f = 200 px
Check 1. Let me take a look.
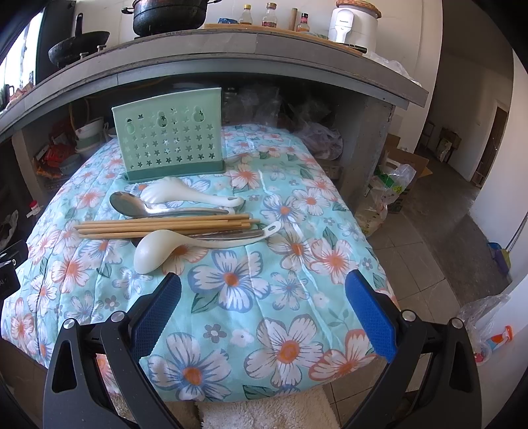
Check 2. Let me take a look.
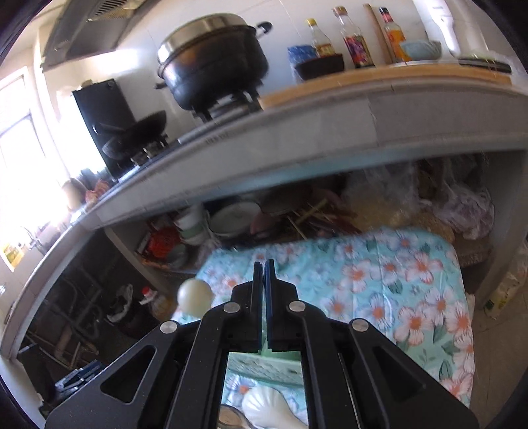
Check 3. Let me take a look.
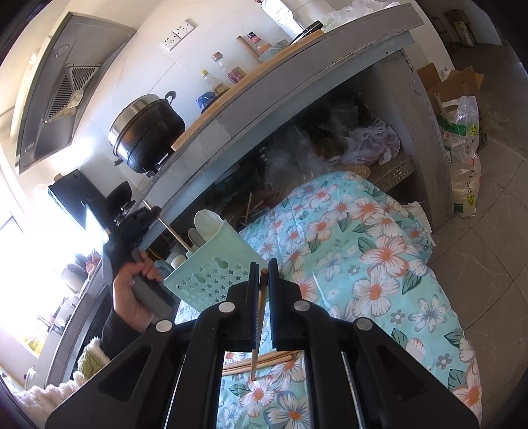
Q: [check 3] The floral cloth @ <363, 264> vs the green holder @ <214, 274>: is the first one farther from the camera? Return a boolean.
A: False
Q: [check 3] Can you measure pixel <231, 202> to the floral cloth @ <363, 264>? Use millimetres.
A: Roughly 670 mm.
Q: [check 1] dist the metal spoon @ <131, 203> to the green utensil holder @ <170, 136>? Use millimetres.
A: Roughly 120 mm.
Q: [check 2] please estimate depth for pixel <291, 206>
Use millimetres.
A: Roughly 582 mm.
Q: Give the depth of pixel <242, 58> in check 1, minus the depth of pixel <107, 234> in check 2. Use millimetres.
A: -392 mm.
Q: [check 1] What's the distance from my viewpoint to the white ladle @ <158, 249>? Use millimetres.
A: Roughly 180 mm.
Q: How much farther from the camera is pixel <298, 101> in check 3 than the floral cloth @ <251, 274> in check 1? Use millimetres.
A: 173 mm.
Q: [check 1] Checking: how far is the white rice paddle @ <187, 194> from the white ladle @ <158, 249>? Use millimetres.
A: Roughly 117 mm.
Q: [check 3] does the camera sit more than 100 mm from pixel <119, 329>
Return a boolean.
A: True
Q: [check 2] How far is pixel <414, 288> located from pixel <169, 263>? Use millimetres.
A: Roughly 826 mm.
